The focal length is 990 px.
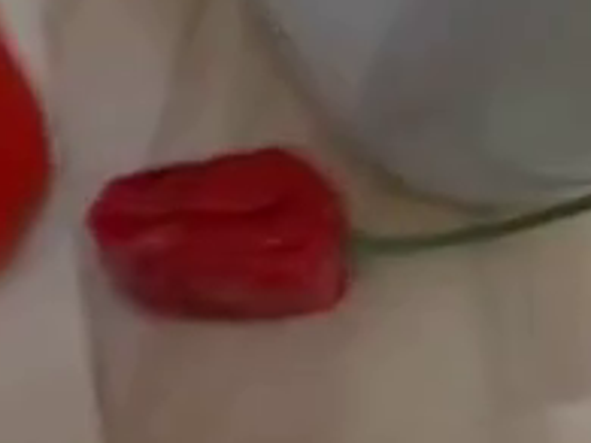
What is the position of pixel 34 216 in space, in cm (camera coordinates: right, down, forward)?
(-3.1, -0.1, 11.3)

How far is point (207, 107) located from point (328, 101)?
1.5 cm

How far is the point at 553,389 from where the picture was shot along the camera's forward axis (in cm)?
11.9

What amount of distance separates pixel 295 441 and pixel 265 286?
0.79 inches

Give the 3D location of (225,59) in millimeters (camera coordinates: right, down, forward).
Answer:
(-9, -19, 123)

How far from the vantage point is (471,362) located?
0.12 m

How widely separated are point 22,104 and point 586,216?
0.07 metres

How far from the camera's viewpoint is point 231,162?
0.11 m

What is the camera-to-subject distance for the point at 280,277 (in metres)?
0.11

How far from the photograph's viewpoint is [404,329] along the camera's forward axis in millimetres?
119

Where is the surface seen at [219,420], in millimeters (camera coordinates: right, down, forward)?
(-9, 23, 114)

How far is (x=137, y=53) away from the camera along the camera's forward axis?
12.2 centimetres

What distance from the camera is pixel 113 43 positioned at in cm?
12.1

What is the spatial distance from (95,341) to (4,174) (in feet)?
0.08

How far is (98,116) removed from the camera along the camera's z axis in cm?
11.9

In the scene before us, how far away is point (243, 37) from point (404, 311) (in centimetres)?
3.8

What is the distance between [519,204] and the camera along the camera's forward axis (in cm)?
12.1
